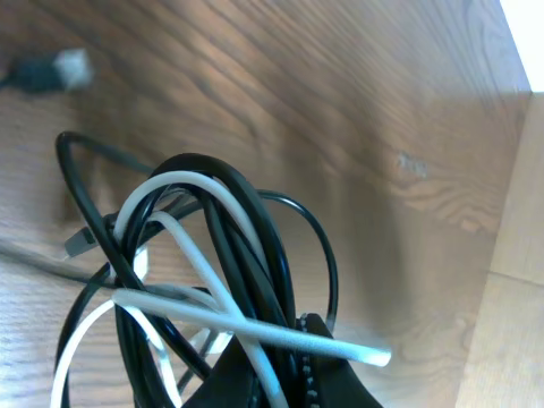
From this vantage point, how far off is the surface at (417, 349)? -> Somewhere near 56.4 cm.
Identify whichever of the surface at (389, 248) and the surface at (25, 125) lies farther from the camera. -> The surface at (389, 248).
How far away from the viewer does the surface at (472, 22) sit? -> Roughly 49.0 cm from the viewpoint.
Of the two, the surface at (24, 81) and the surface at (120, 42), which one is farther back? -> The surface at (120, 42) is the more distant one.
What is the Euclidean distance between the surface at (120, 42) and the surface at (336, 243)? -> It's about 24.1 cm.
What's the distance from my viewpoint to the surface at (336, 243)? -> Roughly 34.5 cm.
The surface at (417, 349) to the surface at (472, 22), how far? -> Around 48.4 cm.
